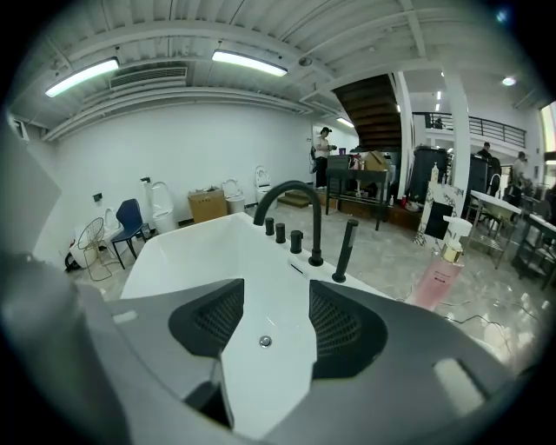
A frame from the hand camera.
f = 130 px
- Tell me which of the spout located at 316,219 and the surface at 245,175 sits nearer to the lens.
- It looks like the spout located at 316,219 is nearer.
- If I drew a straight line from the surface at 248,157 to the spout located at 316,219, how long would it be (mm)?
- They're about 3013 millimeters apart.
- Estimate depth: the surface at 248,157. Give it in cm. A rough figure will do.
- It's 292 centimeters away.
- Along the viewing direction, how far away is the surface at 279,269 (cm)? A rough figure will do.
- I'd say 58 centimeters.
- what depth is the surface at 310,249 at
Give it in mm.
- Around 1525 millimeters.
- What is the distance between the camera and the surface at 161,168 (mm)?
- Roughly 1954 millimeters.
